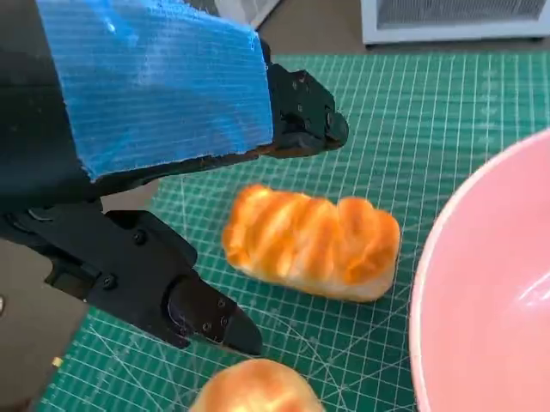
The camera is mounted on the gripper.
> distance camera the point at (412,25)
47.3 in.
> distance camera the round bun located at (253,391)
6.3 in.
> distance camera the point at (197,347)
8.7 in.
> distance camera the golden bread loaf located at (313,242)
7.6 in.
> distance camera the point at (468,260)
5.8 in.
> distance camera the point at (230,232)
8.5 in.
